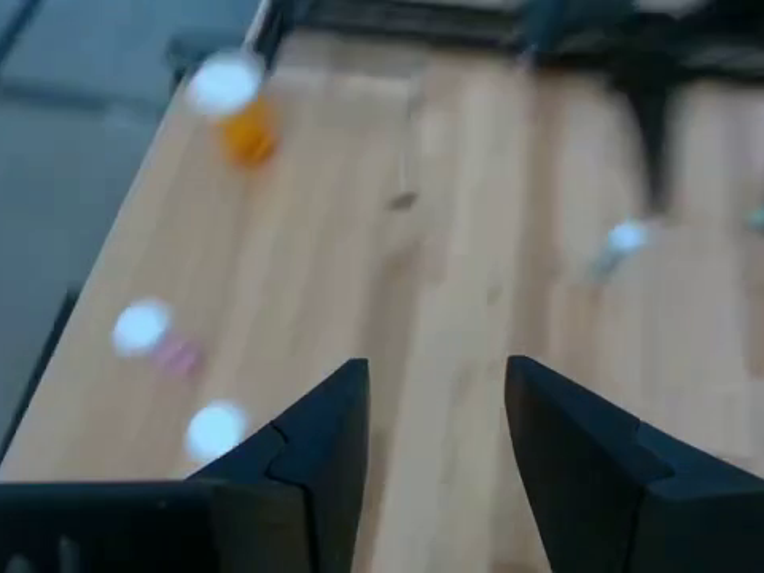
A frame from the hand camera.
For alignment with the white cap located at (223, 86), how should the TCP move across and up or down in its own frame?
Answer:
left: 4.8 inches, up: 2.6 inches
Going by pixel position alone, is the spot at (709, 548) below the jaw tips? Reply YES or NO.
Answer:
YES
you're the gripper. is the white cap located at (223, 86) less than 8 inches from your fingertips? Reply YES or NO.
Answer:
NO
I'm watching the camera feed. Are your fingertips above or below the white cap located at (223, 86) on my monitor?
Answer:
below
